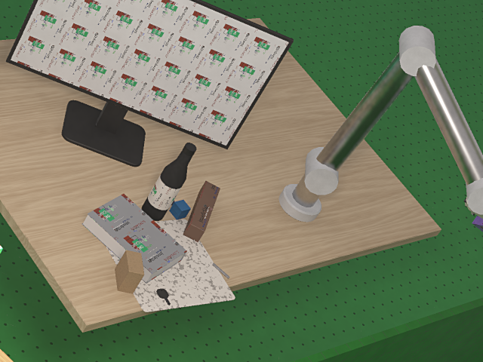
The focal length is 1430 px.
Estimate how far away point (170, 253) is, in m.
3.419
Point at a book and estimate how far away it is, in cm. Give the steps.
Location: (134, 235)
Opposite edges: (100, 206), (168, 268)
Span in pixels = sqrt((168 - 100)**2 + (268 - 206)**2) = 92 px
Actual span ~ 22.2 cm
Depth = focal length * actual span / span in pixels = 1430 * 22.2 / 92 = 345.1 cm
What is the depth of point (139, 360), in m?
4.078
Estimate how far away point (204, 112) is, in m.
3.636
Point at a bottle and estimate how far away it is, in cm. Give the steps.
Location: (168, 185)
Opposite edges: (161, 174), (181, 186)
Span in pixels = sqrt((181 - 161)**2 + (186 - 174)**2) = 23 px
Actual span ~ 5.7 cm
Depth = focal length * actual span / span in pixels = 1430 * 5.7 / 23 = 354.4 cm
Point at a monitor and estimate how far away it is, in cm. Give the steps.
Location: (149, 68)
Opposite edges: (22, 23), (246, 118)
Span in pixels = sqrt((246 - 22)**2 + (118 - 23)**2) = 243 px
Actual span ~ 61.2 cm
Depth = focal length * actual span / span in pixels = 1430 * 61.2 / 243 = 360.1 cm
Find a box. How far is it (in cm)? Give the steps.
Location: (201, 211)
Opposite edges: (193, 208), (210, 214)
Span in pixels = sqrt((210 - 193)**2 + (214 - 208)**2) = 18 px
Actual span ~ 4.6 cm
Depth = focal length * actual span / span in pixels = 1430 * 4.6 / 18 = 365.4 cm
